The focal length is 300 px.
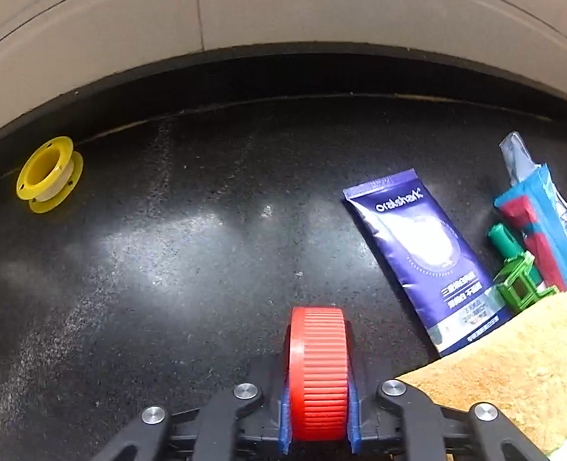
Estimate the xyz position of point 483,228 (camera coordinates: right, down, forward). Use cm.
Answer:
(12.9, -0.4, 16.3)

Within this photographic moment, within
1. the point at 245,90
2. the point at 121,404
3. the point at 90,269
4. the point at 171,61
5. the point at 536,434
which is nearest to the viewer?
the point at 536,434

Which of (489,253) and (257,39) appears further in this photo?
(257,39)

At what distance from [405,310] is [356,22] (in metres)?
0.196

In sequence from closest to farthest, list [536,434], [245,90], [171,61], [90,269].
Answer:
[536,434] → [90,269] → [171,61] → [245,90]

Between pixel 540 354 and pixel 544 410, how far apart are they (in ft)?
0.081

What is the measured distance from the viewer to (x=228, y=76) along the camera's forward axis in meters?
0.190

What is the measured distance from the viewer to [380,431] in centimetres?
6.1

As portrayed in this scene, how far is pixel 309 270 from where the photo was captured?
0.148 meters

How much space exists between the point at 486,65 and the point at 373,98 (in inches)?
5.05

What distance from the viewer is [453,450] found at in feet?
0.180

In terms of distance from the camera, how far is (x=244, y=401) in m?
0.072

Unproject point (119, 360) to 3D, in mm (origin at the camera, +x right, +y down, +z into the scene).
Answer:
(-84, 61, 123)

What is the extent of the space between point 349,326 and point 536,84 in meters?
0.339

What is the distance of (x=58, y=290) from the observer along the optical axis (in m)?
0.139

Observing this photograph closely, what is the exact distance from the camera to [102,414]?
0.357ft

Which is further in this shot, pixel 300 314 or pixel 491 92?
pixel 491 92

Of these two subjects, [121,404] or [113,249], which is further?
[113,249]

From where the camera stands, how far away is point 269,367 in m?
0.091

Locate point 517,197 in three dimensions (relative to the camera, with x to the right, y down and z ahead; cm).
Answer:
(14.5, -2.5, 14.5)

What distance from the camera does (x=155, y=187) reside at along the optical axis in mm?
171

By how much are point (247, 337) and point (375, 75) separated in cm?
20.5

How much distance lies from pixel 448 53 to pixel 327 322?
0.246 meters
